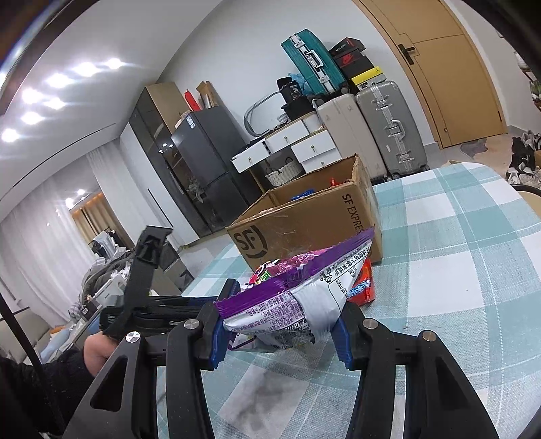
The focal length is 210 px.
- more distant of the purple snack bag near (298, 293) / the box near (303, 230): The box.
- the spot at (145, 322) depth value: 15 cm.
- the spot at (366, 210)/the spot at (400, 117) closer to camera: The spot at (366, 210).
- est. distance the purple snack bag near (298, 293) to the box near (303, 230): 18 cm.
- depth to the spot at (144, 280): 17 cm.
- the spot at (394, 299)/the spot at (229, 163) farther from lens: The spot at (229, 163).
- the spot at (271, 121) distance to camera: 215 cm.
- direct distance the spot at (229, 163)–the spot at (394, 299): 232 cm.
